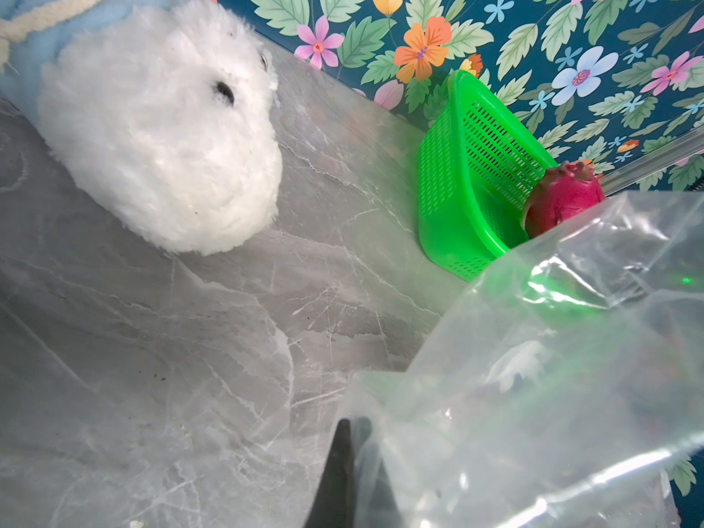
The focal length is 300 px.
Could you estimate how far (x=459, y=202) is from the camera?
0.285 metres

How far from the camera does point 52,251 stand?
167mm

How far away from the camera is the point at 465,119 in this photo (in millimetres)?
418

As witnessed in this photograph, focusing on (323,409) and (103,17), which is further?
(323,409)

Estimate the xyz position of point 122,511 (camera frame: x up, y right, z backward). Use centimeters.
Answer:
(-11.5, -11.3, -14.8)

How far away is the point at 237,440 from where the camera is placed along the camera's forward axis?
185 mm

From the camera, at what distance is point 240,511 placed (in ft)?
0.569

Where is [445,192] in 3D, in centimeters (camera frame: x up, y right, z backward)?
(7.2, 10.0, -31.4)

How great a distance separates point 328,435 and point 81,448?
0.456 feet

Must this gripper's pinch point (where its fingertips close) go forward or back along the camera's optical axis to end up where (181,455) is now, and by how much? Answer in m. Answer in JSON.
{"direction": "forward", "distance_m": 0.072}

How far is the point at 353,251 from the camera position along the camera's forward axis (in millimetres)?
293

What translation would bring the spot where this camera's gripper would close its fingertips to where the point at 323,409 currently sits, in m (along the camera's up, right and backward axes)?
(-0.052, -0.024, -0.127)

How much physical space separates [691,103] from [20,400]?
909 millimetres

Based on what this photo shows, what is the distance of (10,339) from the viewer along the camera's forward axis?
14.7 centimetres

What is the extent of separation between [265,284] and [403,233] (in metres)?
0.181

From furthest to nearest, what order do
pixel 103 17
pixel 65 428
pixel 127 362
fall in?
pixel 127 362 → pixel 65 428 → pixel 103 17

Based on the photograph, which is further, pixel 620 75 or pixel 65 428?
pixel 620 75

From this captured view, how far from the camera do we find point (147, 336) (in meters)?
0.178

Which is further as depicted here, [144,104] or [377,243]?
[377,243]

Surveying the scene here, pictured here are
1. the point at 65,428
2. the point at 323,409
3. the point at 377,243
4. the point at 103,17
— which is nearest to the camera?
the point at 103,17

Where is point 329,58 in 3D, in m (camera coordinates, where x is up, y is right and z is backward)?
(0.248, -0.029, -0.380)

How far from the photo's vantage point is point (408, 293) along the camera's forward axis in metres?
0.317

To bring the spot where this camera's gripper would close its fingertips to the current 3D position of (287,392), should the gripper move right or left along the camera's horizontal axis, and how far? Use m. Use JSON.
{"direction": "left", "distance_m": 0.048}

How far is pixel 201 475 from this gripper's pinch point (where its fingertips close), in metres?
0.131

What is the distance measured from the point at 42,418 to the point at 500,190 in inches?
22.78

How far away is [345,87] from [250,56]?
0.290m

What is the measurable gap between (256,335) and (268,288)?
0.114 feet
